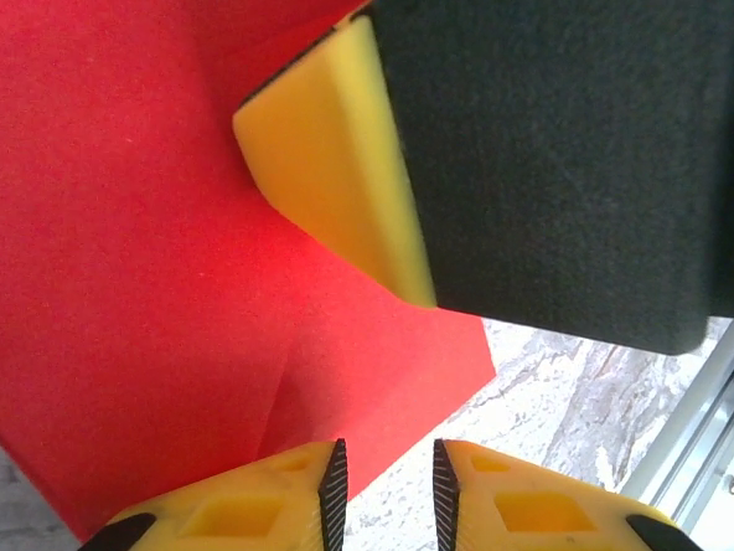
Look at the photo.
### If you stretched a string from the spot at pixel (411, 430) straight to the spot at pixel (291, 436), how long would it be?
About 3.3 cm.

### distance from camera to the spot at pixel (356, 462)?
About 10.9 cm.

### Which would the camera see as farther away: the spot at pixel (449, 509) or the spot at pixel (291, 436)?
The spot at pixel (291, 436).

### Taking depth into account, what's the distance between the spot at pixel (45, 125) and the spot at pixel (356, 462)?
About 8.6 cm.

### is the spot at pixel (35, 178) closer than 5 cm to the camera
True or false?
False.

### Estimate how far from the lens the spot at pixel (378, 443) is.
About 11.3 cm.

